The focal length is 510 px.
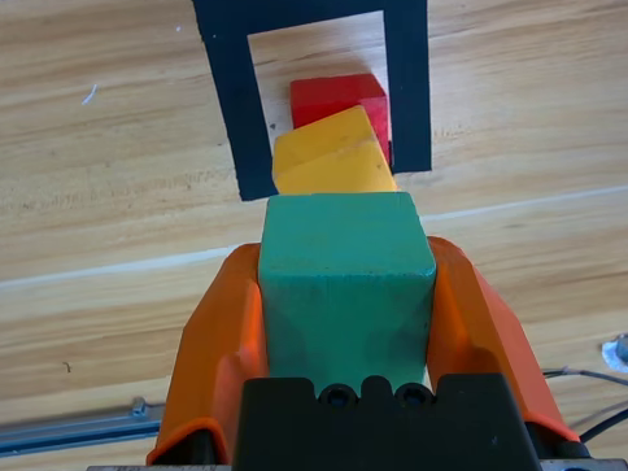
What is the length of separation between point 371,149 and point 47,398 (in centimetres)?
29.5

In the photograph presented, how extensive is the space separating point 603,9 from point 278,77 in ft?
0.503

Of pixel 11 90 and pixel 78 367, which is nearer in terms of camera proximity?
pixel 11 90

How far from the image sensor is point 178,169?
262mm

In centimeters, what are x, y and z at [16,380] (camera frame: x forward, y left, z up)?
(33.2, 19.6, -9.6)

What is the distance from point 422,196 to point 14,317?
251mm

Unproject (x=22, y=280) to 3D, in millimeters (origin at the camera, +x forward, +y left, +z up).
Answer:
(293, 169, -26)

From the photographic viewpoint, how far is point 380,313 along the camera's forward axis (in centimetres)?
12.2

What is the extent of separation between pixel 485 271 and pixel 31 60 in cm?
26.5

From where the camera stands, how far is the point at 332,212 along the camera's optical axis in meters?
0.135

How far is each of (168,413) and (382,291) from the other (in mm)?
54

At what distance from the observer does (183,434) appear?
8.5cm

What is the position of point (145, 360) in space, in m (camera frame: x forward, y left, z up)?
(0.329, 0.108, -0.080)

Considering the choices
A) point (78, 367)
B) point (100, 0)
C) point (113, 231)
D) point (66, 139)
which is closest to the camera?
point (100, 0)

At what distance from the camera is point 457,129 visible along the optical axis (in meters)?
0.259

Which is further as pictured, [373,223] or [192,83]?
[192,83]

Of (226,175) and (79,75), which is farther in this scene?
(226,175)

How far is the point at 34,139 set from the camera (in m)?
0.250

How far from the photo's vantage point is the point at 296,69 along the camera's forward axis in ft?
0.787

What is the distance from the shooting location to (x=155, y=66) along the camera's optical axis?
0.236 meters

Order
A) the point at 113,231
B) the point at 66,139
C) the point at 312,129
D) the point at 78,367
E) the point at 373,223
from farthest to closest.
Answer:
1. the point at 78,367
2. the point at 113,231
3. the point at 66,139
4. the point at 312,129
5. the point at 373,223

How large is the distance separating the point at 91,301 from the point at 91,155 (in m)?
0.095

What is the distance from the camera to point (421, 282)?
0.386 feet
